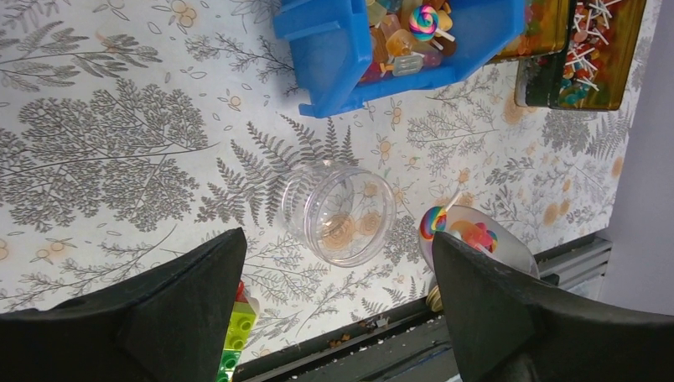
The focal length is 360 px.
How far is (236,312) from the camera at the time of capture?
10.76 inches

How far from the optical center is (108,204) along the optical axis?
0.253m

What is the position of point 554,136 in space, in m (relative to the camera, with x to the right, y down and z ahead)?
(0.325, -0.081, 0.530)

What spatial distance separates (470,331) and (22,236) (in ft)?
0.899

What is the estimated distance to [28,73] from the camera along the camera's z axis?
21.6 cm

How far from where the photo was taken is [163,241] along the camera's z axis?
27.8 centimetres

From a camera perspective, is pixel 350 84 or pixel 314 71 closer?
pixel 350 84

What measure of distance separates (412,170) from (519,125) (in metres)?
0.193

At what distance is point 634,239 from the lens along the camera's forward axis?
2.311 feet

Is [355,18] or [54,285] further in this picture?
[54,285]

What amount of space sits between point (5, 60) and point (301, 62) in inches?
7.05

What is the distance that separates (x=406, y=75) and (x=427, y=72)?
0.021m

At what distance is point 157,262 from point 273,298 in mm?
111

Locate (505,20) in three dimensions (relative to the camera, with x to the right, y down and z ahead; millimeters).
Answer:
(125, -126, 263)

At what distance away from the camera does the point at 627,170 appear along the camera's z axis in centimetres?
69.2

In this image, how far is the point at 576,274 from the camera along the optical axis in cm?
68.2

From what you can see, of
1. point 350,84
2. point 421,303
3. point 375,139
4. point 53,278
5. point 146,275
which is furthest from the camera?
point 421,303

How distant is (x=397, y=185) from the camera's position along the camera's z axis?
390 millimetres

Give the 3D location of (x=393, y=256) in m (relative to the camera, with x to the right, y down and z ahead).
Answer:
(0.065, 0.075, 0.412)

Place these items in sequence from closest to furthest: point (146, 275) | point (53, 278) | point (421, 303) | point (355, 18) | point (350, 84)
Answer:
point (146, 275) < point (355, 18) < point (350, 84) < point (53, 278) < point (421, 303)

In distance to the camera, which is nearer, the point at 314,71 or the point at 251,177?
the point at 314,71

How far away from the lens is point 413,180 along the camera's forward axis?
0.400 metres

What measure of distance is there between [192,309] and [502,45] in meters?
0.283
